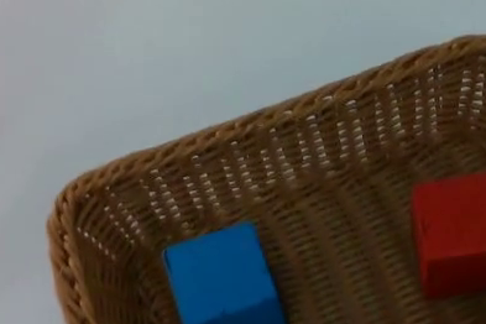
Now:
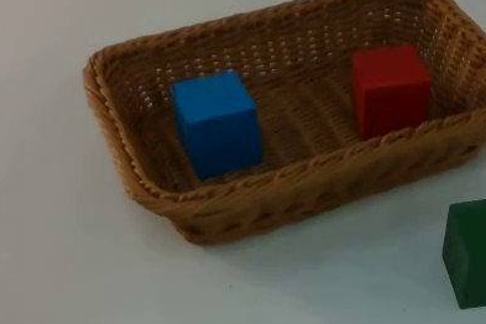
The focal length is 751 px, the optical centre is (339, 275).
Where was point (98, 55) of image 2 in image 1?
[67, 194]
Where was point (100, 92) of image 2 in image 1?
[69, 265]
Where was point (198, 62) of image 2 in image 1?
[205, 178]
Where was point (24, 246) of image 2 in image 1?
out of view
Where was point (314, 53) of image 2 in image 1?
[362, 147]
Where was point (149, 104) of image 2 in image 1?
[142, 237]
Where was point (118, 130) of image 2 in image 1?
out of view
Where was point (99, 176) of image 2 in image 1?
out of view
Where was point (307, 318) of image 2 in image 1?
out of view
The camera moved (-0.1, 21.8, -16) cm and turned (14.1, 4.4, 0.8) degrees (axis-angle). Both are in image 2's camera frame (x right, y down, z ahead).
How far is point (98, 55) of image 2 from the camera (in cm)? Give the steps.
Match in image 1: (67, 194)
Lens distortion: small
Corrected for the turn = (67, 194) rotated by (-14.1, -4.4, -0.8) degrees = (-2, 385)
Parallax in y = 385 − 55 = 330 px
Pixels from centre = 385 − 275 = 110 px
Depth = (focal length × move down − pixels from centre × move ahead) / parallax = (751 × 21.8 − 110 × (-16)) / 330 = (16371.8 − (-1760)) / 330 = 18131.8 / 330 = 54.9 cm
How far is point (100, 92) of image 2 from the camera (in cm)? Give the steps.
Match in image 1: (69, 265)
Lens distortion: small
Corrected for the turn = (69, 265) rotated by (-14.1, -4.4, -0.8) degrees = (-6, 460)
Parallax in y = 460 − 92 = 368 px
Pixels from centre = 460 − 275 = 185 px
Depth = (focal length × move down − pixels from centre × move ahead) / parallax = (751 × 21.8 − 185 × (-16)) / 368 = (16371.8 − (-2960)) / 368 = 19331.8 / 368 = 52.5 cm
